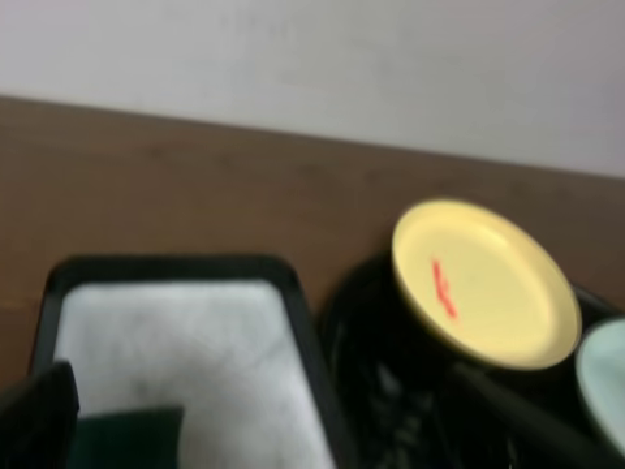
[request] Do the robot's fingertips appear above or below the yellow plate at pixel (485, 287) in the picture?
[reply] below
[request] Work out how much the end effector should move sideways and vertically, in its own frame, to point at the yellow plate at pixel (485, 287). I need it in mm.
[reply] right: 222 and down: 155
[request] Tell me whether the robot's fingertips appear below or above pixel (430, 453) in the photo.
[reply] above
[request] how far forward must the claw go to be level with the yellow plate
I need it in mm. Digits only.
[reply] 276
